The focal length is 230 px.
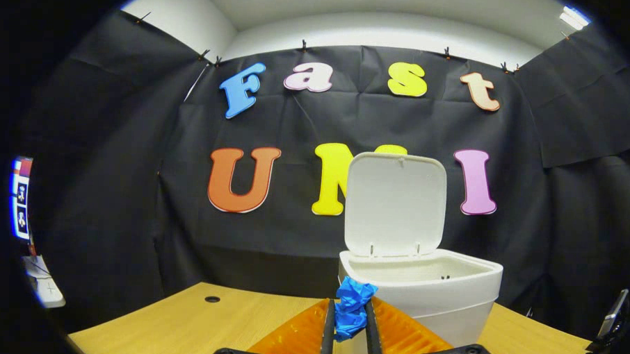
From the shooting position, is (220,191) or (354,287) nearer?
(354,287)

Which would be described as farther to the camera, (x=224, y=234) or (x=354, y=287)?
(x=224, y=234)

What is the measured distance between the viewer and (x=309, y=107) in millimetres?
862

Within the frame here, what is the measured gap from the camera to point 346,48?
922 mm

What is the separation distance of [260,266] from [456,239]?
705 mm

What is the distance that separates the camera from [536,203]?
54.7cm

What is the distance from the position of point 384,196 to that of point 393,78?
76.9cm

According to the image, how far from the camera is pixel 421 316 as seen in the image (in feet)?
0.47

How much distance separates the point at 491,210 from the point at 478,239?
0.443 feet

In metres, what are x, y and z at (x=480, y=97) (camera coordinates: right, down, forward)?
(0.720, -0.458, 0.753)

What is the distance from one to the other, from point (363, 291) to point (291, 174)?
0.68m

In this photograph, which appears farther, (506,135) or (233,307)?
(506,135)

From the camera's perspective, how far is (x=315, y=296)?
643mm

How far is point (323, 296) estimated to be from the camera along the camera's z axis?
64.1 centimetres

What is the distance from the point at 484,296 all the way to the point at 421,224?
19.6cm

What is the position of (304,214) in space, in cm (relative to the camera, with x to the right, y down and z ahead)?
(-3.5, 13.9, 73.0)

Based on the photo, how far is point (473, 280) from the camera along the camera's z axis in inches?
5.88

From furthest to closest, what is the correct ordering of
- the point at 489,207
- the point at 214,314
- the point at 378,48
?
1. the point at 378,48
2. the point at 489,207
3. the point at 214,314

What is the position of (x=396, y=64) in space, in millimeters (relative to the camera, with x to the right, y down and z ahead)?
(342, -612, 867)

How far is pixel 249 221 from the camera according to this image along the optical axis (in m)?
0.73

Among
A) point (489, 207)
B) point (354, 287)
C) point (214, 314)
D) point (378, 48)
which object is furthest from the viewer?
point (378, 48)

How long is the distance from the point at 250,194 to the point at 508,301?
1157mm

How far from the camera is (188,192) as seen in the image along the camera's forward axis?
76.6 centimetres
